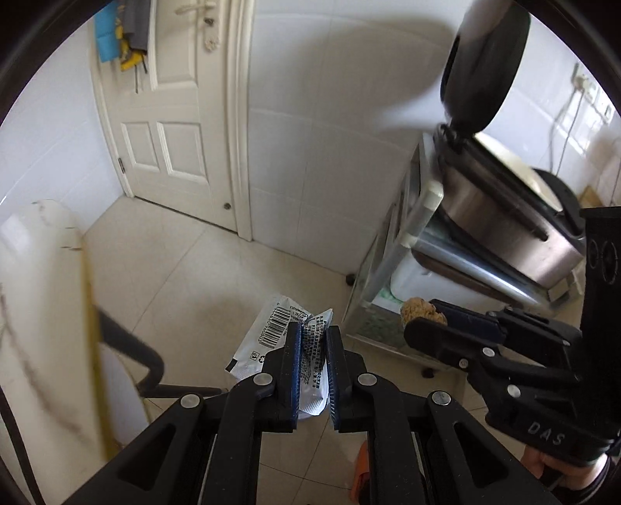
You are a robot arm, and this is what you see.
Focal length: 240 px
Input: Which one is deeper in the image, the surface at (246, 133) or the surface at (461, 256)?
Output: the surface at (246, 133)
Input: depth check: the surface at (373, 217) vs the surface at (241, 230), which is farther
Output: the surface at (241, 230)
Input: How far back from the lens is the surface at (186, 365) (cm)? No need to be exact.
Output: 77 centimetres
